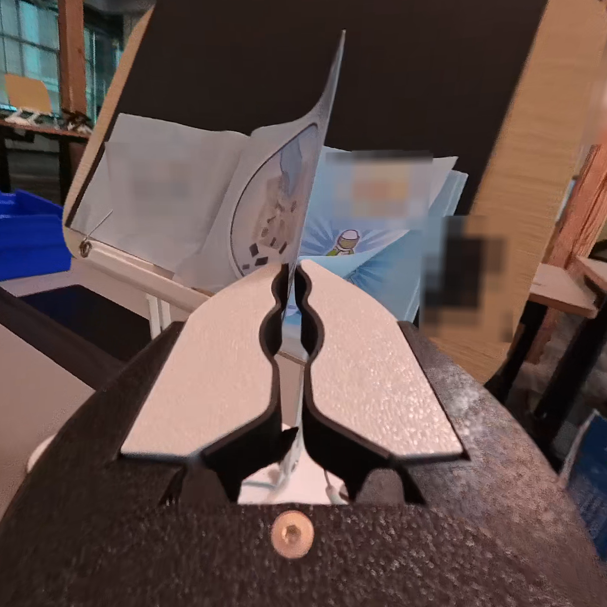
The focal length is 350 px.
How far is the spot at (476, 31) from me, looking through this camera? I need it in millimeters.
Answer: 189 millimeters.
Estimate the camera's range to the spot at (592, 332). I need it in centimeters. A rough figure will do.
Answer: 113 centimeters.
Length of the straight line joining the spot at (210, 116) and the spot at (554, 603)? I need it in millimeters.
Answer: 273 millimeters.
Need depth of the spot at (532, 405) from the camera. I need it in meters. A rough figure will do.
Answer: 1.86 meters.
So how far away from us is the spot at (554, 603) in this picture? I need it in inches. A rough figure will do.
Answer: 2 inches.
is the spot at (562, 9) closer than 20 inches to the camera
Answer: Yes.
